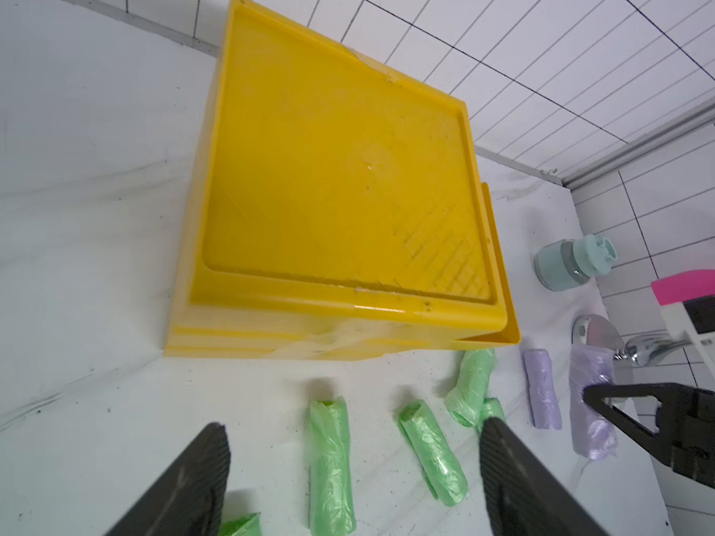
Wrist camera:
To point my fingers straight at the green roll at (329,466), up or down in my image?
down
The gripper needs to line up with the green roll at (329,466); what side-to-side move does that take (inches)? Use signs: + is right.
-0.6
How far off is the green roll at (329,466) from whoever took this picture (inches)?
13.0
